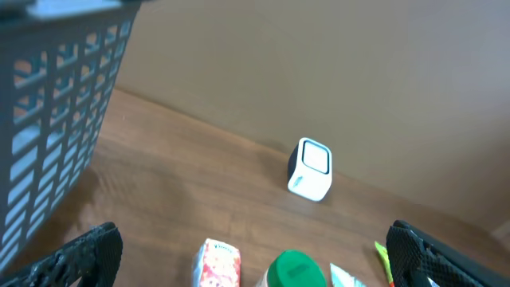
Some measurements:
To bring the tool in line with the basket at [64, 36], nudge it left.
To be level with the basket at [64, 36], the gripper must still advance 4 in.
